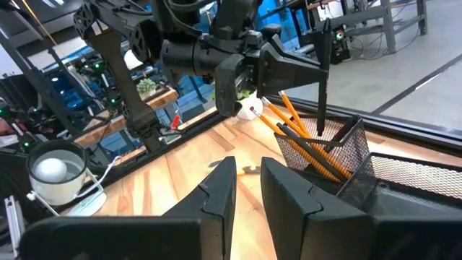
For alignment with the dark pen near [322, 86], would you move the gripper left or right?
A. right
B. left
A
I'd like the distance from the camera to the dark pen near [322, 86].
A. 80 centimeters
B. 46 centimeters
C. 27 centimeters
C
